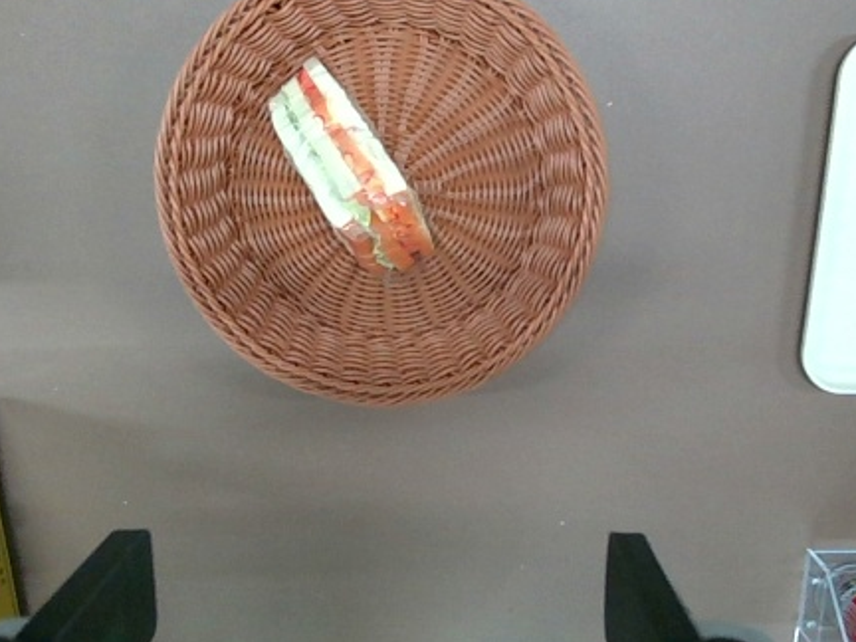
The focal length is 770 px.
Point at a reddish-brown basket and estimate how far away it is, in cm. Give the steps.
Pixel: (474, 98)
Endpoints: (157, 177), (605, 177)
Size in pixels = 605 - 157 = 448 px
True size ≈ 28.8 cm
Distance from the camera = focal length * true size / size in pixels = 770 * 28.8 / 448 = 49.5 cm
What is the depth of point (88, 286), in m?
0.565
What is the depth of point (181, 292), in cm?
56.6
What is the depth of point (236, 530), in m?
0.614
